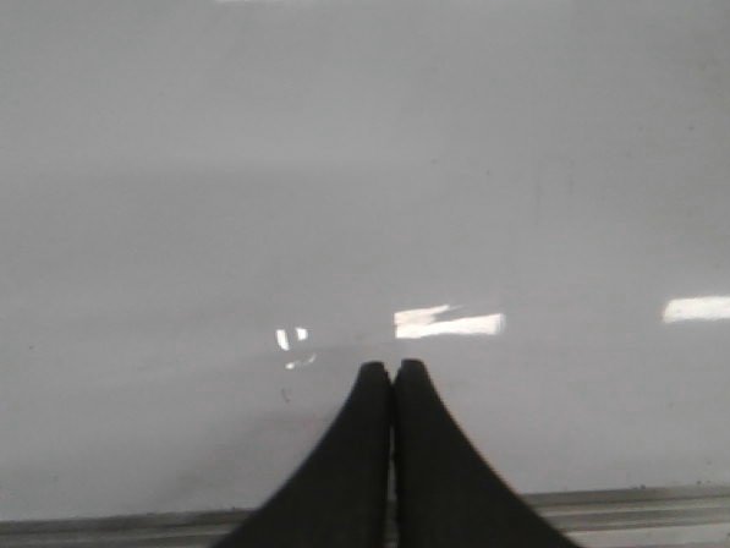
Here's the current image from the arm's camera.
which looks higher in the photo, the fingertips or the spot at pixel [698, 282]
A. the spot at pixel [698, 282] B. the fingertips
A.
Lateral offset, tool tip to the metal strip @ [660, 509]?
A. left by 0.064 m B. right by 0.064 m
B.
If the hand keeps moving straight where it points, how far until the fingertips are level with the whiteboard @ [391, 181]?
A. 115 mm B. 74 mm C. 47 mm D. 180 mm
C.
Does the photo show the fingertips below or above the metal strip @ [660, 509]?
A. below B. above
B.
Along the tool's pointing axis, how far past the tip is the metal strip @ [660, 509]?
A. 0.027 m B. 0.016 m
B.
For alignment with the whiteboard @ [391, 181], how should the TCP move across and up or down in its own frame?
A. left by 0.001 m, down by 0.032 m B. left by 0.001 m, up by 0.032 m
B.
